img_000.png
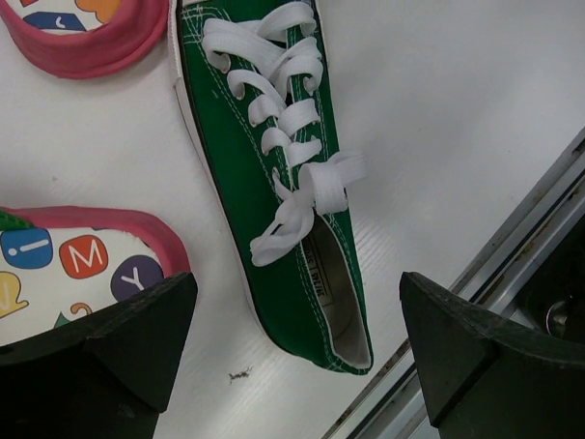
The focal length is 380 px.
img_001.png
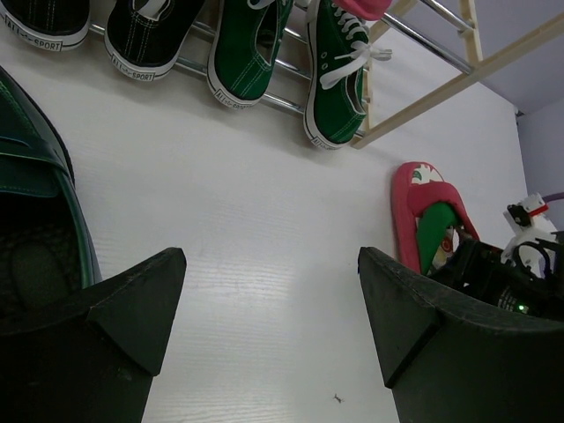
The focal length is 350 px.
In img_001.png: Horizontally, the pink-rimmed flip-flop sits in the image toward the right.
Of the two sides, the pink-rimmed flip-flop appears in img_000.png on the left.
